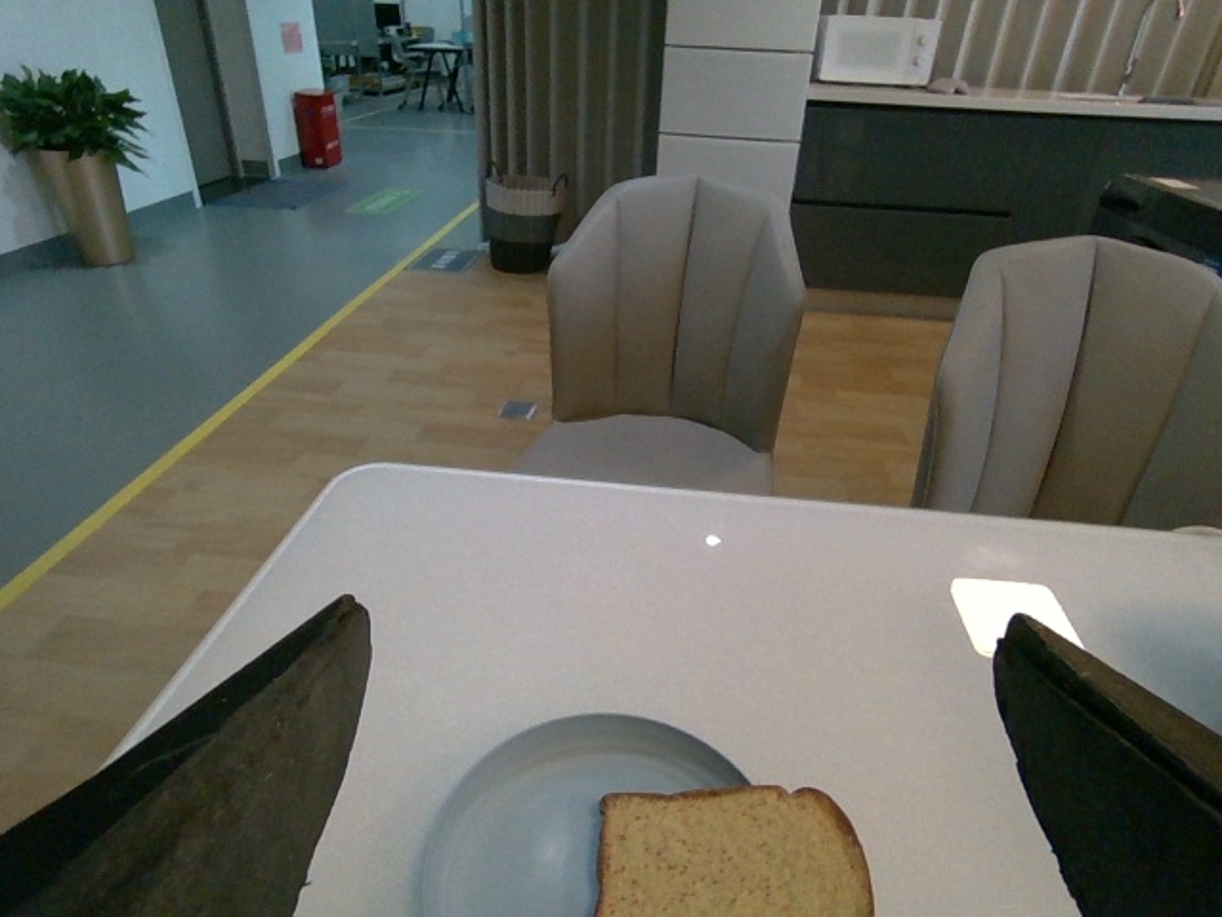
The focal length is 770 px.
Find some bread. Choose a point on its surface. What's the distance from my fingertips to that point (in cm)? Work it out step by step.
Where the fingertips would meet: at (676, 630), depth ≈ 10.2 cm
Bread: at (732, 851), depth ≈ 40.1 cm
Forward = object depth − fingertip depth = 40.1 − 10.2 = 29.9 cm
Right of the fingertips ≈ 5.6 cm
Down from the fingertips ≈ 18.1 cm
Straight-line distance = √(forward² + right² + down²) = √(29.9² + 5.6² + 18.1²) = 35.4 cm
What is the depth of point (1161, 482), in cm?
103.9
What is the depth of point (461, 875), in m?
0.42
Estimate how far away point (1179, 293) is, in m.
0.98
